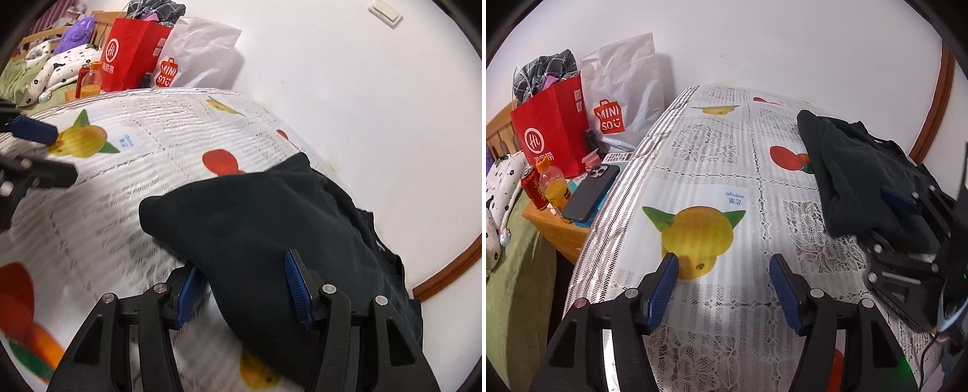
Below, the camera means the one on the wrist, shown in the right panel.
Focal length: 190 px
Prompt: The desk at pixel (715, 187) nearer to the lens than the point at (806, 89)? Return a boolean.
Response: true

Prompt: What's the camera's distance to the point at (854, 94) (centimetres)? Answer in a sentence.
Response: The distance from the camera to the point at (854, 94) is 38.0 cm.

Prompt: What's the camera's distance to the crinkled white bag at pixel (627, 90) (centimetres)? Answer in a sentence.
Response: The crinkled white bag at pixel (627, 90) appears at a camera distance of 32.9 cm.

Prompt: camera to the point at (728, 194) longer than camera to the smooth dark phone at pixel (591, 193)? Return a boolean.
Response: false

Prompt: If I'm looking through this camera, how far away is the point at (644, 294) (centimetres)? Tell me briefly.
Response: The depth at the point at (644, 294) is 7.3 cm.

